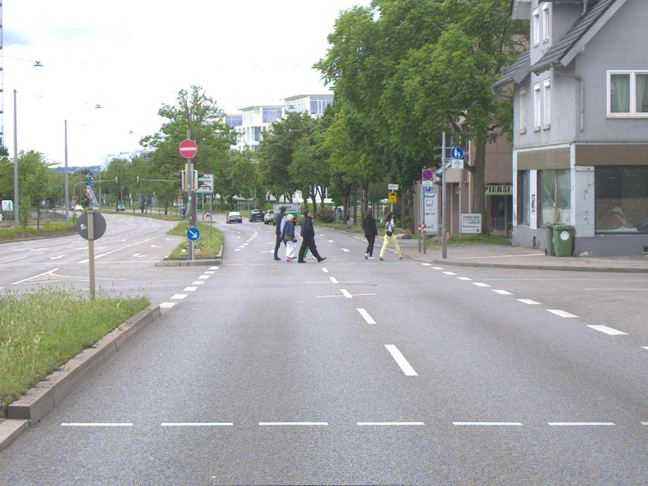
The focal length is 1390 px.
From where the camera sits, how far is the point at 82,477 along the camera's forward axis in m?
8.21

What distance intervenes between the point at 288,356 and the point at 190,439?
5.38 m

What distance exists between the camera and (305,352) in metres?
15.3

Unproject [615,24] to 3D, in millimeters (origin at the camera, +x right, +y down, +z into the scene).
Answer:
(9005, -6719, 43007)

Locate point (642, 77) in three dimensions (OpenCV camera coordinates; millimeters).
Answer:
(9993, -5165, 43639)

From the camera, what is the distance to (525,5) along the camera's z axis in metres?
51.1

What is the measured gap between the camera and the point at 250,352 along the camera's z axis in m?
15.2

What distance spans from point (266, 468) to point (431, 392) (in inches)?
152

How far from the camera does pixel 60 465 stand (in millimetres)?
8456

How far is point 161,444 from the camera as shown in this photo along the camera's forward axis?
9.18 meters

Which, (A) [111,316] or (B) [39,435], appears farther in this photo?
(A) [111,316]

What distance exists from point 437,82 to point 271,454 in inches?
2059

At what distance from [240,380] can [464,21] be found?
49508 millimetres

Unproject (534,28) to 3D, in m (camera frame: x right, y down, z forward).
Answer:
(9.18, -9.28, 60.64)

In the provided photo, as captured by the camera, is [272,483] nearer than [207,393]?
Yes

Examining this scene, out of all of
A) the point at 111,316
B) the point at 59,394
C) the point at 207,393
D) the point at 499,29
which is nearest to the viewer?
the point at 59,394

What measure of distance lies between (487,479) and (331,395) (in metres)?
3.69

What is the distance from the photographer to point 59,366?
461 inches

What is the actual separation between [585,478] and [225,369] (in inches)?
231

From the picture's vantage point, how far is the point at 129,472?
8.18 metres

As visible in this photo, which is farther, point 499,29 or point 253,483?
point 499,29

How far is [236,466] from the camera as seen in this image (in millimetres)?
8457

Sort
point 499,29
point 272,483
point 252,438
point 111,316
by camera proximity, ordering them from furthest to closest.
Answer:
1. point 499,29
2. point 111,316
3. point 252,438
4. point 272,483
